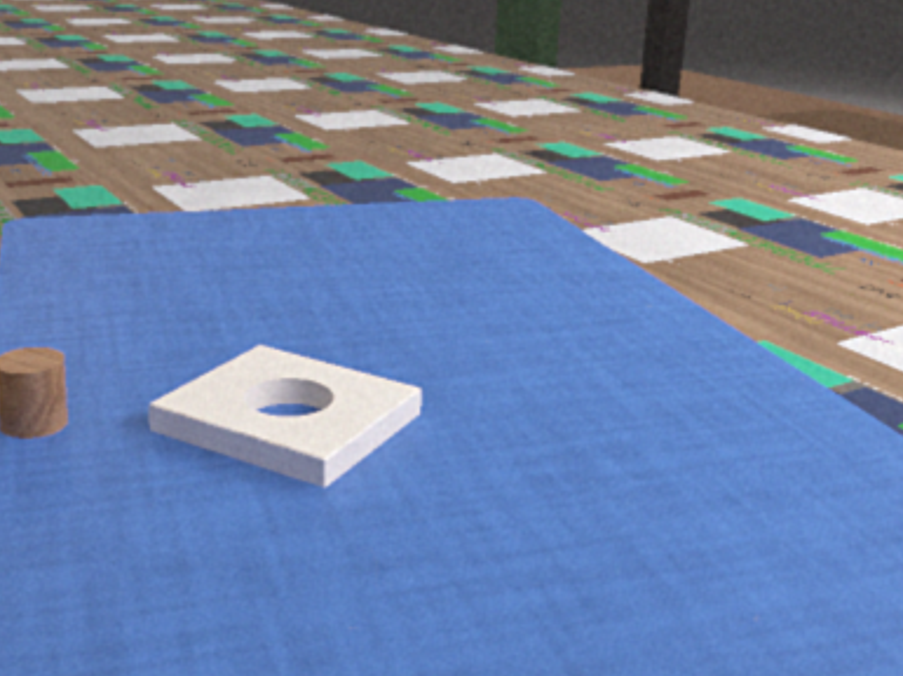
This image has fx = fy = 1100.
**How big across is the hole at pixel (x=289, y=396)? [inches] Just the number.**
1

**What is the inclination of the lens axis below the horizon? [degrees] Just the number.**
22

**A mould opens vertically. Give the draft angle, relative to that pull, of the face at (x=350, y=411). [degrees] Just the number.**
90

